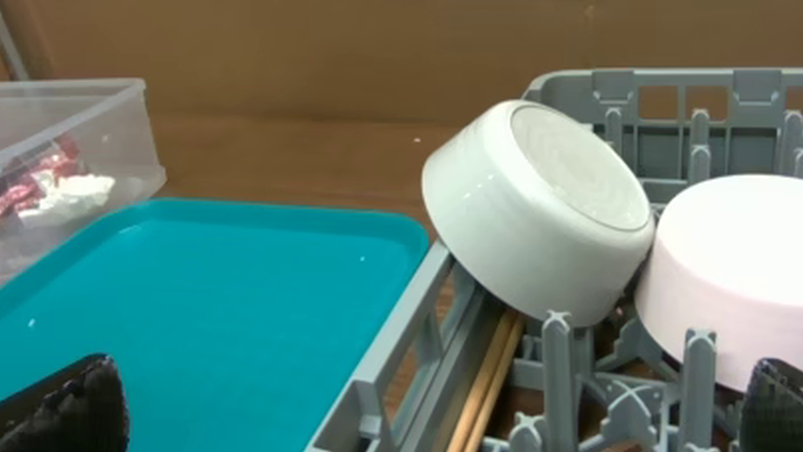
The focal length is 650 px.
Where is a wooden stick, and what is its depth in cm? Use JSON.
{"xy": [473, 403], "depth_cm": 29.0}
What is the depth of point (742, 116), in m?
0.437
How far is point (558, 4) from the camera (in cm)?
58.6
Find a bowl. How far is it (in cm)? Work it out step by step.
Position in the image: (536, 200)
Endpoints: (461, 131), (622, 292)
Size in pixels = √((622 - 461)² + (292 - 131)²) = 228 px
True size ≈ 10.0 cm
Distance from the camera = focal length × true size / size in pixels = 650 × 10.0 / 228 = 28.5 cm
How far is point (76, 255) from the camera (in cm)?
51.7
